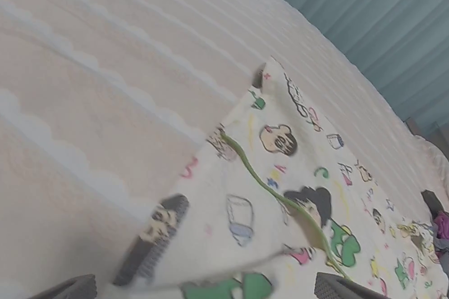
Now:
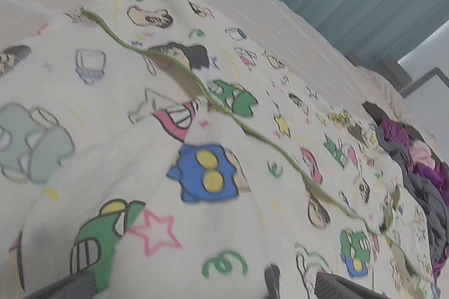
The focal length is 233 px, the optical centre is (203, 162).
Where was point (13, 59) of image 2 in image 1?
[174, 217]
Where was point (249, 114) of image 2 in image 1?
[353, 263]
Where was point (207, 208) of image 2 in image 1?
out of view
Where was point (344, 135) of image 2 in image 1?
[407, 244]
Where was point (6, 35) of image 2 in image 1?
[155, 172]
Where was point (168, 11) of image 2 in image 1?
[291, 128]
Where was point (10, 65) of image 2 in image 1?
[172, 227]
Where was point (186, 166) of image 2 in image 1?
out of view
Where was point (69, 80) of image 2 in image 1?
[227, 245]
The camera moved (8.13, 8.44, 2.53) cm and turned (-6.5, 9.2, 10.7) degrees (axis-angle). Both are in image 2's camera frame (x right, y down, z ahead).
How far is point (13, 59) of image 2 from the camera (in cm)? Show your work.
Same point in image 1: (174, 217)
Lens distortion: too large to triangulate
Depth ≈ 11.1 cm
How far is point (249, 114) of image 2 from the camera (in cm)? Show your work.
Same point in image 1: (353, 263)
Lens distortion: too large to triangulate
Depth ≈ 18.8 cm
